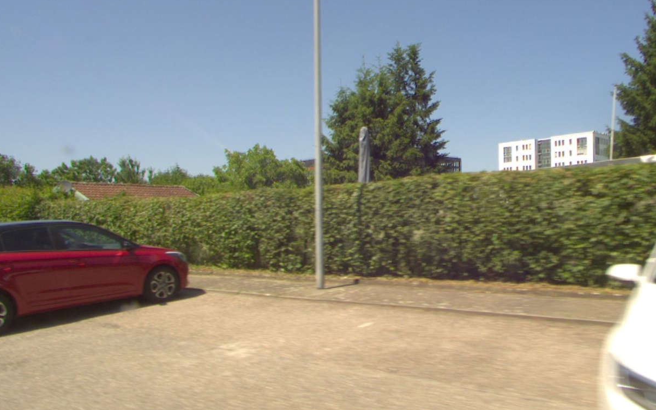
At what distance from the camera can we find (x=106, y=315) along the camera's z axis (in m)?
8.70

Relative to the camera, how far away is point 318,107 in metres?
9.85

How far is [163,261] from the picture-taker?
382 inches

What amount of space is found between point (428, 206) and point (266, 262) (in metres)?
5.89

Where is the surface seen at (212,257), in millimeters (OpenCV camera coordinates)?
(-3046, 1355, 14886)

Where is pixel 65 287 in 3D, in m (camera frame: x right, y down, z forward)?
(-3.86, 1.19, 8.52)

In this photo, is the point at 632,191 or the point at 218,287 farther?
the point at 218,287

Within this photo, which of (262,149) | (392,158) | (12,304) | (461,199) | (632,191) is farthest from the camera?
(262,149)

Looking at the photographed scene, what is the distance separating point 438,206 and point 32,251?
624 cm

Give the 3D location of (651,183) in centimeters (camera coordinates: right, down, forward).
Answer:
(463, -31, 716)

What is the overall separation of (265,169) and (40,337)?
41551mm

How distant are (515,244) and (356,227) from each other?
3.31m

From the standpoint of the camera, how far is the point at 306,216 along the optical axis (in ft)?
37.9

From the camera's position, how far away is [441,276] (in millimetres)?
9665

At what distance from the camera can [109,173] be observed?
41500 mm

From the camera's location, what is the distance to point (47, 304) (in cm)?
836

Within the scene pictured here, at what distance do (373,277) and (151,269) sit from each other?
4.00 metres

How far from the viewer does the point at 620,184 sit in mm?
7501

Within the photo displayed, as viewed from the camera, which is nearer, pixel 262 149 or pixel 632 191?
pixel 632 191

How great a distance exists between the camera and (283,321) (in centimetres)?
733

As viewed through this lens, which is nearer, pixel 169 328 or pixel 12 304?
pixel 169 328

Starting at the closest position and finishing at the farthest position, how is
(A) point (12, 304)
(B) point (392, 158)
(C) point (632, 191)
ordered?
(C) point (632, 191) → (A) point (12, 304) → (B) point (392, 158)

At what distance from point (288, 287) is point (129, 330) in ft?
11.2
